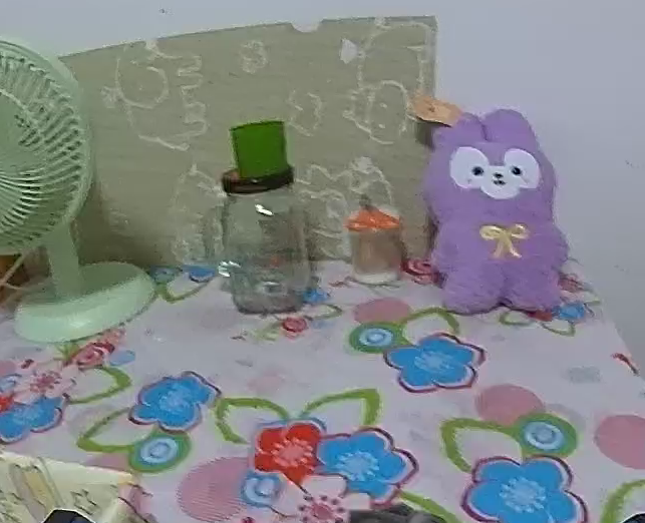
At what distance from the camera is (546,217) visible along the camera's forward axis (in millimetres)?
592

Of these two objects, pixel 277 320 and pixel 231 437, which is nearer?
pixel 231 437

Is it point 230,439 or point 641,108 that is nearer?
point 230,439

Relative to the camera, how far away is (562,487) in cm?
36.0

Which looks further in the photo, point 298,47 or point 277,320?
point 298,47

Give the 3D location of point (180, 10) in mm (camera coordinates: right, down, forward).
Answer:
(-164, -292, 659)

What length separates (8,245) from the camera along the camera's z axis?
1.836ft

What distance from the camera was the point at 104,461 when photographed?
1.400 ft

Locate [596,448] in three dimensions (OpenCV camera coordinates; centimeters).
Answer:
(19.3, 12.8, 39.0)

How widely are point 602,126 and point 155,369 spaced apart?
0.549 meters

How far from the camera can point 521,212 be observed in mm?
582

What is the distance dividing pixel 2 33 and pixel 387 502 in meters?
0.710

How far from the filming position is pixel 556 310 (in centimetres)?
58.3

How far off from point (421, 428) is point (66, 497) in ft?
0.841

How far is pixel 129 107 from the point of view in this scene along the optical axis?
2.323ft

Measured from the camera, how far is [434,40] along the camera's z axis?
0.644 m

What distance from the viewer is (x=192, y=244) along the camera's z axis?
767 millimetres

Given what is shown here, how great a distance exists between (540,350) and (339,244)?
0.989ft

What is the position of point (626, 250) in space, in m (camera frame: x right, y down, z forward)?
(0.375, -0.021, 0.703)

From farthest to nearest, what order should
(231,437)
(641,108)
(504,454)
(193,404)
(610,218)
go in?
(610,218) > (641,108) > (193,404) > (231,437) > (504,454)

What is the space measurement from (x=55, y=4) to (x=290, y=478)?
2.028ft

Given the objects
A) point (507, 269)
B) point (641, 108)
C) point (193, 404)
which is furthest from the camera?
point (641, 108)

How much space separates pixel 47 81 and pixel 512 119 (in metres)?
0.469
